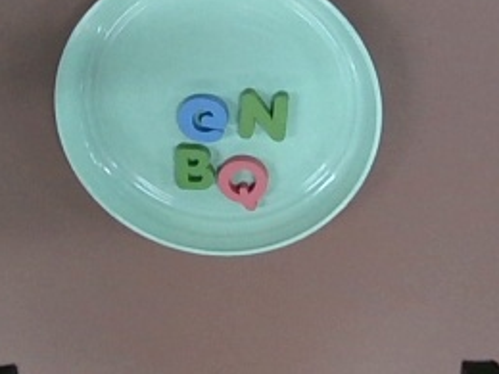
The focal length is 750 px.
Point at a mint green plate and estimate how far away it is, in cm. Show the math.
Location: (215, 25)
Edges: (56, 106), (380, 106)
Size in the image = 380 - 56 = 324 px
Real size ≈ 19.6 cm
Depth = focal length · real size / size in the image = 750 · 19.6 / 324 = 45.4 cm
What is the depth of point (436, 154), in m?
0.49
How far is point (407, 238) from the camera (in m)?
0.51
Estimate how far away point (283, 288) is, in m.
0.53
